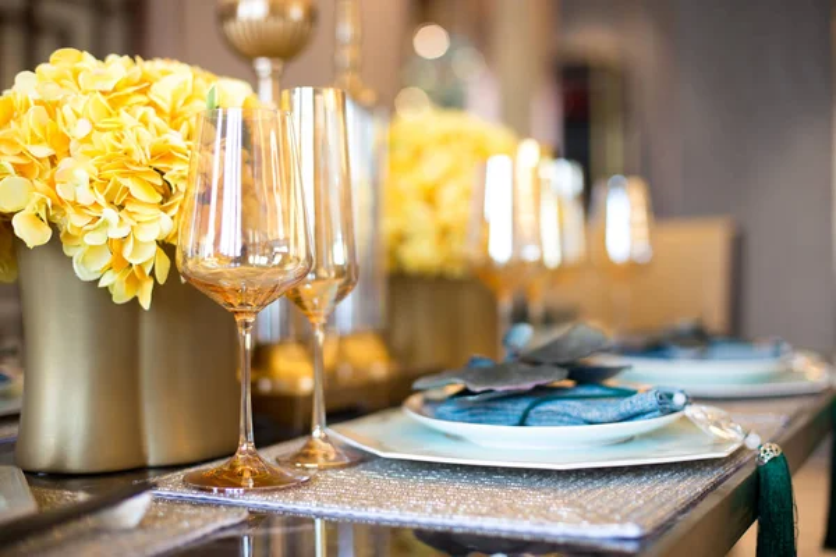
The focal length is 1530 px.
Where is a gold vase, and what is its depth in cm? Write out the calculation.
Position in the image: (121, 373)
Edge pixels: (24, 329), (236, 426)
Span in pixels = √((236 − 24)² + (426 − 329)²) = 233 px
True span ≈ 15.4 cm
Distance from the camera = focal length × true span / span in pixels = 1530 × 15.4 / 233 = 101.1 cm
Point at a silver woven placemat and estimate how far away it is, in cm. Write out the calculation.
Position in the image: (500, 493)
Edge pixels: (155, 493), (751, 460)
Span in pixels = √((751 − 155)² + (493 − 460)²) = 597 px
True span ≈ 35.2 cm
Distance from the camera = focal length × true span / span in pixels = 1530 × 35.2 / 597 = 90.2 cm
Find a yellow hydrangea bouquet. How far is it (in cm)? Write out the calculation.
Position in the image: (435, 188)
Edge pixels: (413, 273), (454, 110)
Span in pixels = √((454 − 413)² + (273 − 110)²) = 168 px
True span ≈ 18.6 cm
Distance from the camera = focal length × true span / span in pixels = 1530 × 18.6 / 168 = 169.4 cm
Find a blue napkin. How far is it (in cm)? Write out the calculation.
Position in the image: (562, 407)
Edge pixels: (434, 412), (687, 401)
Span in pixels = √((687 − 434)² + (412 − 401)²) = 253 px
True span ≈ 16.9 cm
Distance from the camera = focal length × true span / span in pixels = 1530 × 16.9 / 253 = 102.2 cm
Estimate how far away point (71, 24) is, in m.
1.347
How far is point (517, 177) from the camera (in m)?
1.441
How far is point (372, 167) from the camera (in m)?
1.446
